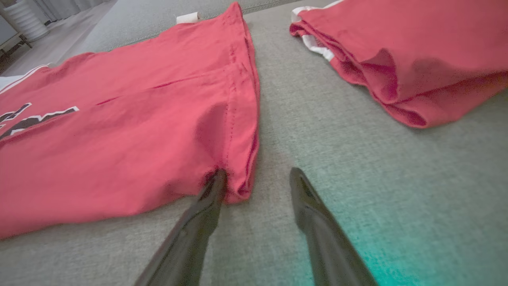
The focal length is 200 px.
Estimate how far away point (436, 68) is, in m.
0.09
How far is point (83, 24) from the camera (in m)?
2.02
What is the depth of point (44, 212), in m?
0.10
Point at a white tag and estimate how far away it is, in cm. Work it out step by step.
Location: (191, 18)
Edges: (176, 21), (200, 16)
Apparent size = √((200 − 176)² + (21 − 16)²) = 25 px
Actual size ≈ 2.9 cm
Depth = focal length × actual size / apparent size = 200 × 2.9 / 25 = 23.2 cm
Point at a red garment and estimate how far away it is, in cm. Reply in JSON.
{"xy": [157, 97], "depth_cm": 14.3}
